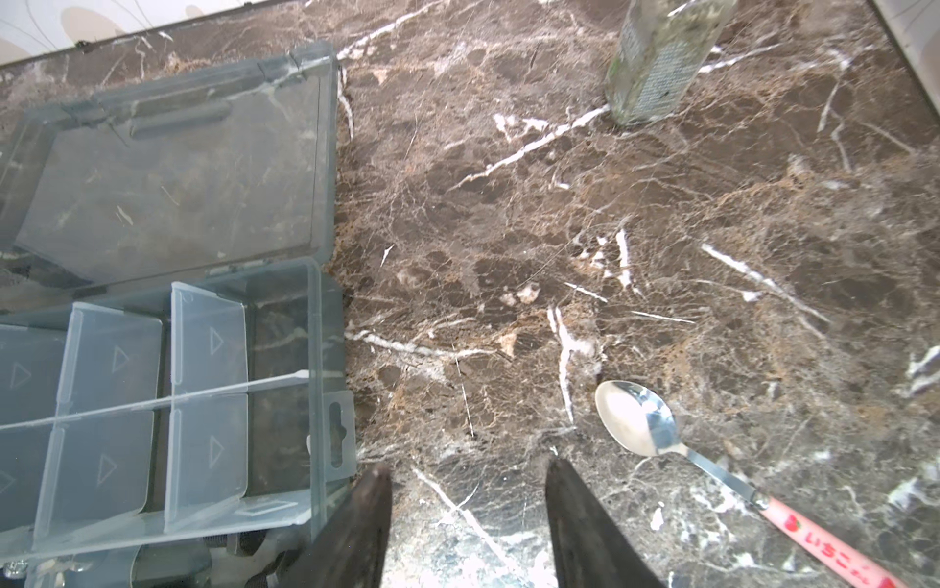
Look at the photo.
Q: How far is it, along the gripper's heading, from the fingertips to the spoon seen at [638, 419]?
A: That'd be 7.7 centimeters.
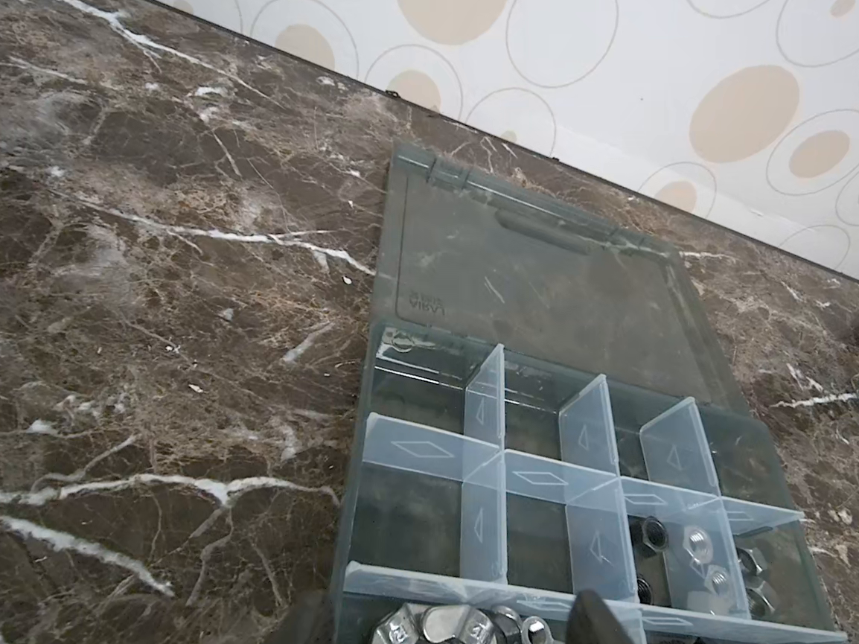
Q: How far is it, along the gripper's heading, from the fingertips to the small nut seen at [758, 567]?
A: That'd be 16.8 centimeters.
